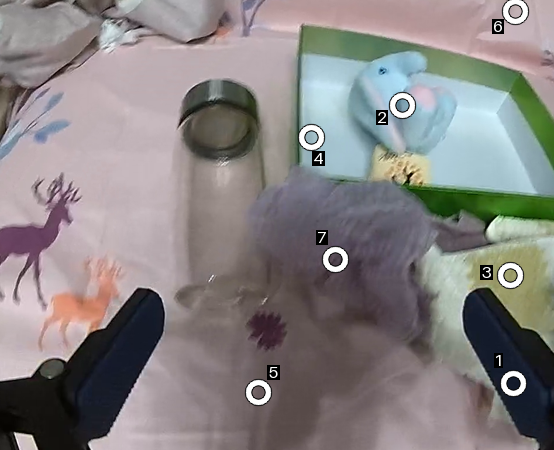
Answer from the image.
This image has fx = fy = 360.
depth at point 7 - 17.8 centimetres
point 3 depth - 17.9 centimetres
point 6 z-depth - 43.0 centimetres
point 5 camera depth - 20.0 centimetres
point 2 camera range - 26.6 centimetres
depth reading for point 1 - 6.9 centimetres
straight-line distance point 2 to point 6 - 43.2 centimetres
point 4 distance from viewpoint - 32.1 centimetres
